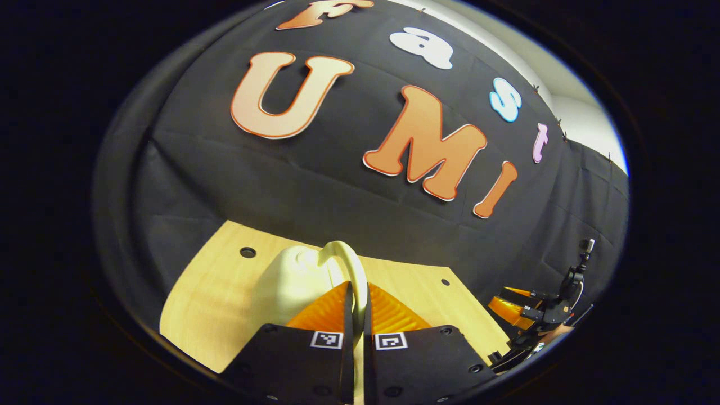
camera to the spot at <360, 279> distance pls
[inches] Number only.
4.7

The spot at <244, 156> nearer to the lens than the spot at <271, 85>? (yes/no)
No

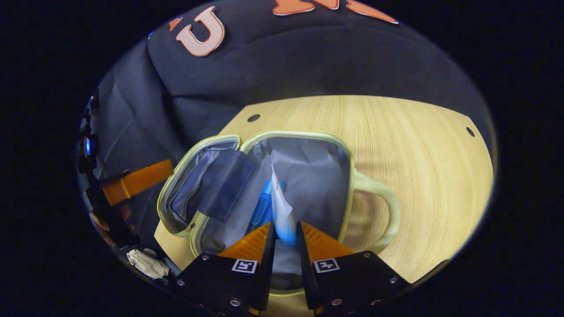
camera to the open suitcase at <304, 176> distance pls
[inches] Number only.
10.3

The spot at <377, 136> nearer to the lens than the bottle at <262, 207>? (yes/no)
No

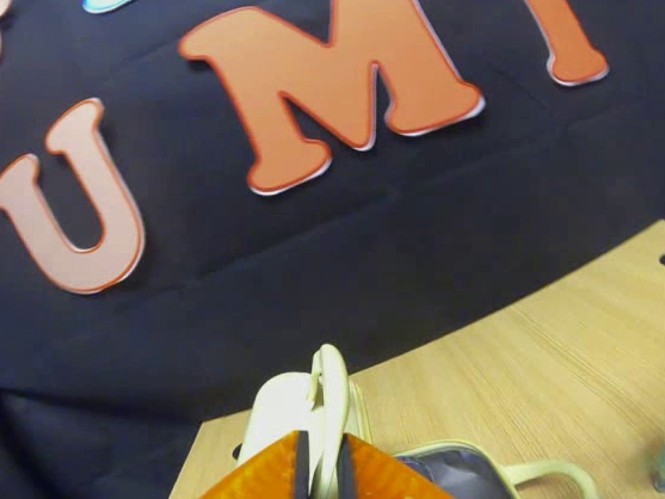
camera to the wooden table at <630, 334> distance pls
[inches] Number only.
18.1

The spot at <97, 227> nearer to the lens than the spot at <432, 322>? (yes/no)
Yes

